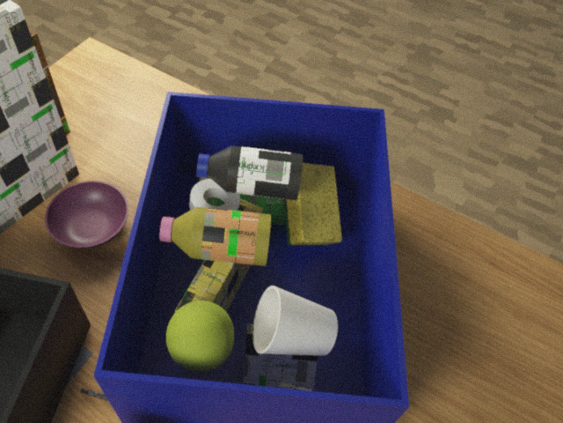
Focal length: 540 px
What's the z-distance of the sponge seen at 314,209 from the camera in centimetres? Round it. 75 centimetres
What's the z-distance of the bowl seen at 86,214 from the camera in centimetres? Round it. 81 centimetres
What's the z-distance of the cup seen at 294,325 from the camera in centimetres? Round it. 57 centimetres
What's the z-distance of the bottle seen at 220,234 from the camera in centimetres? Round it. 63 centimetres
